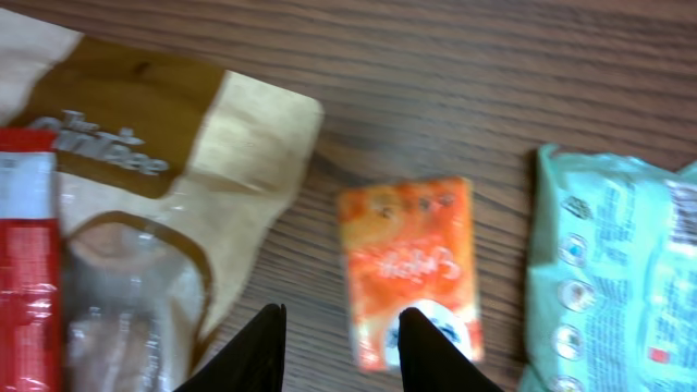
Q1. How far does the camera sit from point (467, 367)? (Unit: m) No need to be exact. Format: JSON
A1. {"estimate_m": 0.06}

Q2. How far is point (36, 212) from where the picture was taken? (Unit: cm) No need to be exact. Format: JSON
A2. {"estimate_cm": 13}

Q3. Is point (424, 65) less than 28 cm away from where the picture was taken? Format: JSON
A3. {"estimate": true}

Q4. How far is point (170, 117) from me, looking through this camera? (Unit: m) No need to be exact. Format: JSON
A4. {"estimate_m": 0.14}

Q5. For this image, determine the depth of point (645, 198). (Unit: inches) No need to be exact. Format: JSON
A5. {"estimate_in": 6}

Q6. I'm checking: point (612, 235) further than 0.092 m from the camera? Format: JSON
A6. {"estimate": true}

